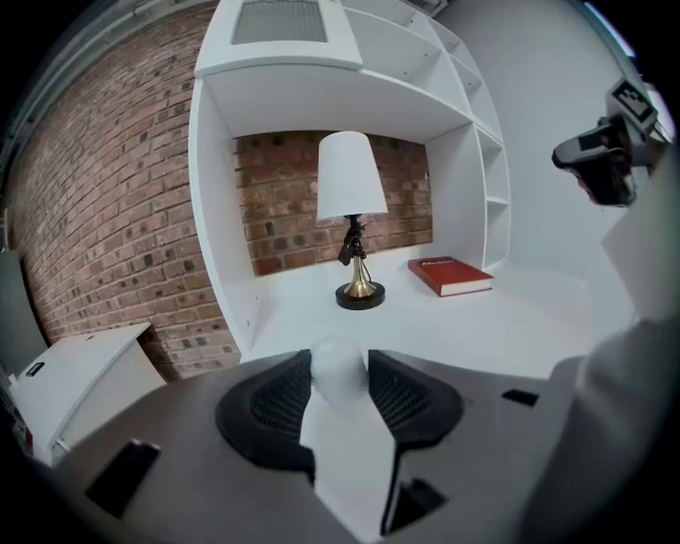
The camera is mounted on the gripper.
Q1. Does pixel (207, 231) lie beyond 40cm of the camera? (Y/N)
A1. N

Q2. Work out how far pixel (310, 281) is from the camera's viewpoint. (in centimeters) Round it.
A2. 49cm

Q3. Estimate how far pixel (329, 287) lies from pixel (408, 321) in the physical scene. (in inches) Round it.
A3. 11in

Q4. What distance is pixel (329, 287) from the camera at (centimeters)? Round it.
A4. 51cm

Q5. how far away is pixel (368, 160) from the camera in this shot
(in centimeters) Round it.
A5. 29cm

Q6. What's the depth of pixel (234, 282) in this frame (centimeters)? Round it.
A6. 28cm

